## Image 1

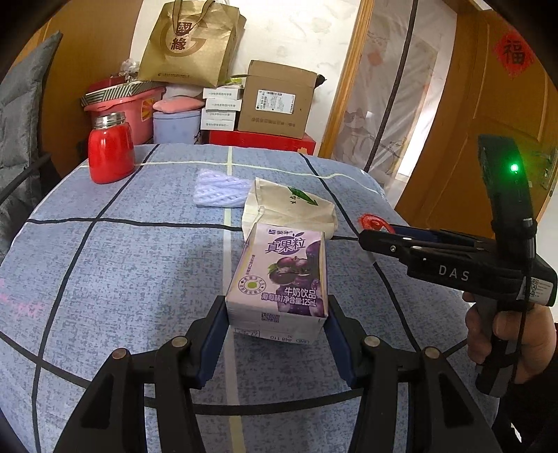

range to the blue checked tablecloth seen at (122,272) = 0.146 meters
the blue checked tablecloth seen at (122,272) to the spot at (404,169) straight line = 1.667 meters
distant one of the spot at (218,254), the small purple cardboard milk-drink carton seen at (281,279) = the spot at (218,254)
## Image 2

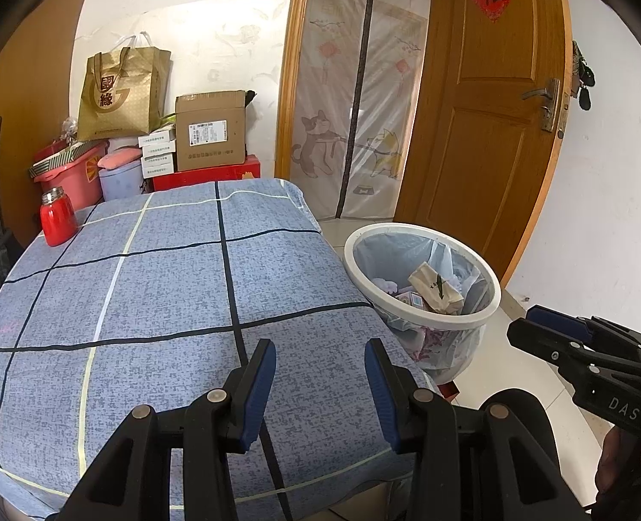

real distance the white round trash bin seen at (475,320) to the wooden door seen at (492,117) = 0.888 meters
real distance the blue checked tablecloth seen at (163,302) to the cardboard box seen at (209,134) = 0.724 meters
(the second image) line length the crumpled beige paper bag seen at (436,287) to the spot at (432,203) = 1.031 meters
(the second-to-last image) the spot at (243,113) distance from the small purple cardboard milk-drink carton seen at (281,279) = 0.702 meters
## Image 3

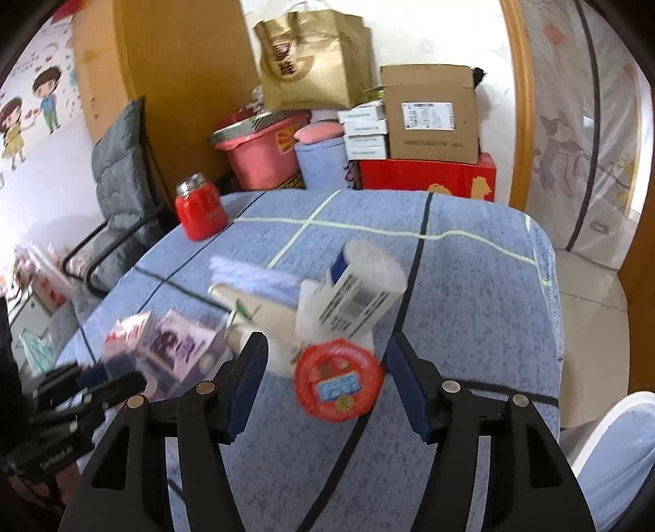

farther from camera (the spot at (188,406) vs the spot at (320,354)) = the spot at (320,354)
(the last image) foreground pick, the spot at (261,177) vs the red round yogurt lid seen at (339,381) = the red round yogurt lid seen at (339,381)
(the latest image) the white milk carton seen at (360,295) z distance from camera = 0.145 meters
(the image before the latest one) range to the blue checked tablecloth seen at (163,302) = 0.246 meters
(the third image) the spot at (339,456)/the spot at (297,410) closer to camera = the spot at (339,456)
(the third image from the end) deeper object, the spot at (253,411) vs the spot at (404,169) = the spot at (404,169)
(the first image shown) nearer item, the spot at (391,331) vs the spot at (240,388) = the spot at (240,388)
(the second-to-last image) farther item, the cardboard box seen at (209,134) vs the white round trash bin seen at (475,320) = the cardboard box
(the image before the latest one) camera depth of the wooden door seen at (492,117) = 0.720 meters
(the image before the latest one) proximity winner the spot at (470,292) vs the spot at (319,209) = the spot at (470,292)
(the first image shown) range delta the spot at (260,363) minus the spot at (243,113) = -0.507 meters
